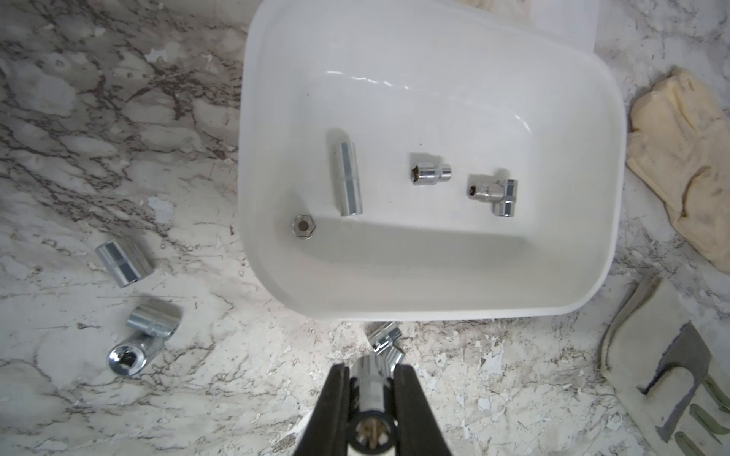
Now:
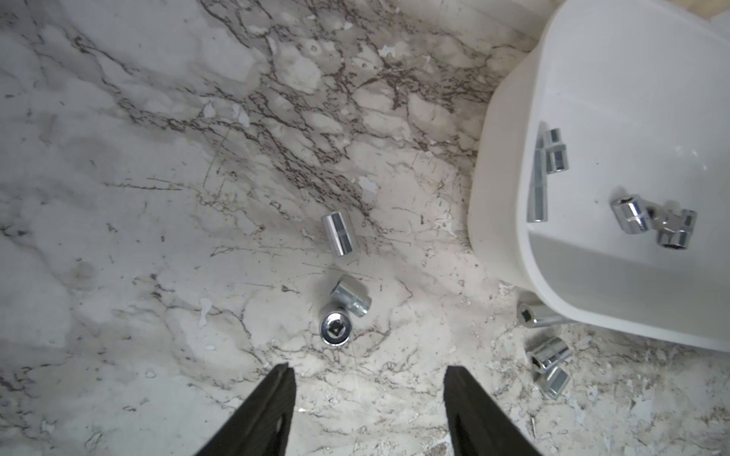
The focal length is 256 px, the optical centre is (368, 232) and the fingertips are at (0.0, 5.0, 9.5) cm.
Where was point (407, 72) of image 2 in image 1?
[186, 76]
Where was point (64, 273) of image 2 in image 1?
out of view
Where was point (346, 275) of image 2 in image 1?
[151, 300]
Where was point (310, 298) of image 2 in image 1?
[115, 329]
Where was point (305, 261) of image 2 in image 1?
[99, 294]
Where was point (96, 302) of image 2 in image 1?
out of view
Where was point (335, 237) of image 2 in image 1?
[115, 267]
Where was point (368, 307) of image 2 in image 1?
[174, 329]
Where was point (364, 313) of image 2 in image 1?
[168, 335]
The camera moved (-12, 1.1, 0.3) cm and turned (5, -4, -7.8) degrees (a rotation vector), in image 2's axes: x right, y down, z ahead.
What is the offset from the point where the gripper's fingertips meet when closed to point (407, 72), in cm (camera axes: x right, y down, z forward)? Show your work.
Same point in image 1: (186, 76)
Lens distortion: small
Without the rotation = (186, 76) rotated by (-5, 4, 7.8) degrees = (239, 91)
Disparity in x = 239 − 407 = -168 px
Pixels from centre = 239 − 368 = -129 px
Depth = (focal length × move right − pixels from centre × move ahead) / disparity = (256 × (-12) − (-129) × 0.3) / (-168) = (-3072 − (-38.7)) / (-168) = -3033.3 / (-168) = 18.1 cm
Right of the camera ≈ 2.8 cm
Down from the camera ≈ -10.6 cm
From the fingertips = (right, down, depth) − fingertips = (2.8, -10.6, 18.1) − (0.0, 5.0, 9.5) = (2.8, -15.6, 8.6) cm
Would the fingertips close on that exact spot? no
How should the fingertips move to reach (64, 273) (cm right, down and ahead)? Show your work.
Same point in image 1: out of view, so can't triangulate
Depth by eye ≈ 14.2 cm
Right of the camera ≈ -16.9 cm
Down from the camera ≈ 2.1 cm
From the fingertips = (right, down, depth) − fingertips = (-16.9, 2.1, 14.2) − (0.0, 5.0, 9.5) = (-16.9, -2.9, 4.7) cm
Would the fingertips close on that exact spot? no
